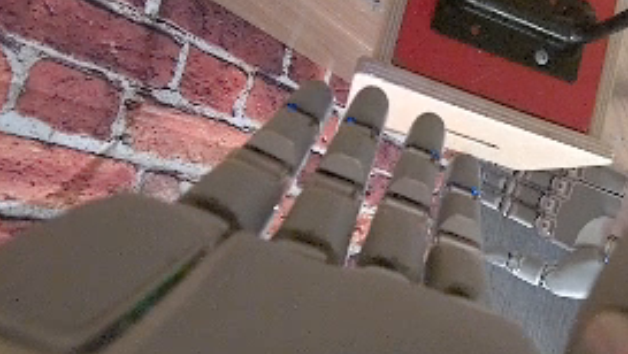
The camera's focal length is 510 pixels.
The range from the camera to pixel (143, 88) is 24.9 in.
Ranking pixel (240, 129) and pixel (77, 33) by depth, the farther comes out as pixel (240, 129).
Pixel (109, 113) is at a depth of 24.2 in.
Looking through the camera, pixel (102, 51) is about 23.5 in away.
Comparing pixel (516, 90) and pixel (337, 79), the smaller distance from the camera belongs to pixel (516, 90).
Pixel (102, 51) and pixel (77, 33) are 1.1 in apart.
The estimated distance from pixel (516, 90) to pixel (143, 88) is 18.7 in.
